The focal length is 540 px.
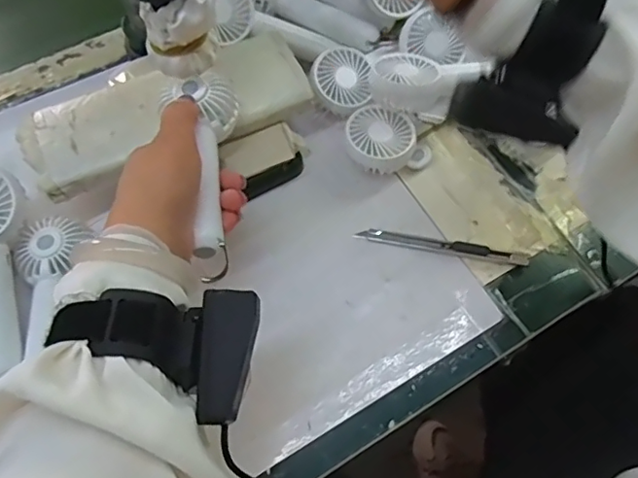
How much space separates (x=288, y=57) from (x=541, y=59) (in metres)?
0.221

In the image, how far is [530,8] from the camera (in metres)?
0.265

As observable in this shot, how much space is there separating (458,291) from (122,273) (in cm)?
24.5

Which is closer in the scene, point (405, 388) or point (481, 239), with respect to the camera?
point (405, 388)

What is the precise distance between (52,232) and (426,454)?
662mm

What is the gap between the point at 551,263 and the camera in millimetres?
417

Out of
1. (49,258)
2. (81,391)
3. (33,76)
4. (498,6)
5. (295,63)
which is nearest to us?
(81,391)

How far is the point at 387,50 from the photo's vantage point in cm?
46.9

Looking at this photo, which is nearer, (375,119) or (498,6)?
(498,6)

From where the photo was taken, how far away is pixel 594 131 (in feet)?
0.989

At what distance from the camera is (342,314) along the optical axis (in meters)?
0.407

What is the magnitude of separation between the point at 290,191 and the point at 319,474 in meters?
0.216

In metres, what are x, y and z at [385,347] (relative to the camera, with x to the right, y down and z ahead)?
(0.049, 0.079, 0.396)

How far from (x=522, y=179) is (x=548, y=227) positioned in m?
0.047

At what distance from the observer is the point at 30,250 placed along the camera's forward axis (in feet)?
1.324

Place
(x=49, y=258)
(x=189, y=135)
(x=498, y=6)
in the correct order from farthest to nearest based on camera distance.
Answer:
(x=49, y=258)
(x=189, y=135)
(x=498, y=6)

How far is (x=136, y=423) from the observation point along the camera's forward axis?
246 millimetres

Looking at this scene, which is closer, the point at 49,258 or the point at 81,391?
the point at 81,391

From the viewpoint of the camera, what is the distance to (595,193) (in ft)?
1.033

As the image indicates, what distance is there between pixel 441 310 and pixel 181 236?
0.651 ft

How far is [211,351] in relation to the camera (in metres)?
0.292

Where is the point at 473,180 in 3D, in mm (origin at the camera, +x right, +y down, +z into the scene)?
(129, -49, 450)

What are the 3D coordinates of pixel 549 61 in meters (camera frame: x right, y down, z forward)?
(0.122, -0.094, 0.282)
